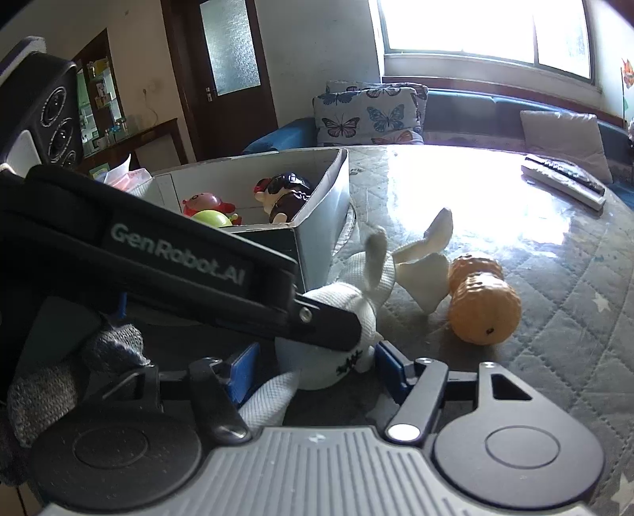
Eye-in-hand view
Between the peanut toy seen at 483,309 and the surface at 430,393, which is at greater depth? peanut toy seen at 483,309
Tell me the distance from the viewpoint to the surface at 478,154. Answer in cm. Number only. 45
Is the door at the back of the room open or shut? Shut
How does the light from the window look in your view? Very bright and overexposed
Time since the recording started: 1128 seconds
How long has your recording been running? 1128 seconds
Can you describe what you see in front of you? My gripper is holding a white long-eared plush toy above a grey quilted surface, with a peanut-shaped toy, a white box of toys and remote controls nearby, and a blue sofa by a window behind.
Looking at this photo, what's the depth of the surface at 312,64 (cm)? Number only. 159
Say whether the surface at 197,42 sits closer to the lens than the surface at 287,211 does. No
